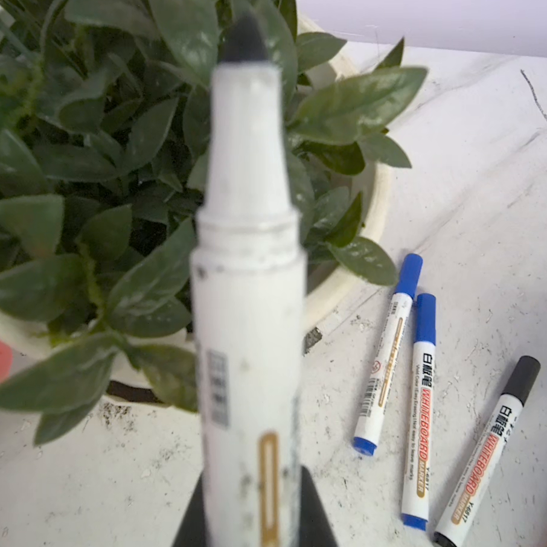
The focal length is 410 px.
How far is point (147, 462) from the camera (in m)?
0.22
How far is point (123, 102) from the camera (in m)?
0.11
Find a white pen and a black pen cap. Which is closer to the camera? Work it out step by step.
White pen: at (253, 473), depth ≈ 5.1 cm
Black pen cap: at (519, 384), depth ≈ 27.2 cm
Comparison: 5.1 < 27.2
Closer: white pen
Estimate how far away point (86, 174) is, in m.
0.11
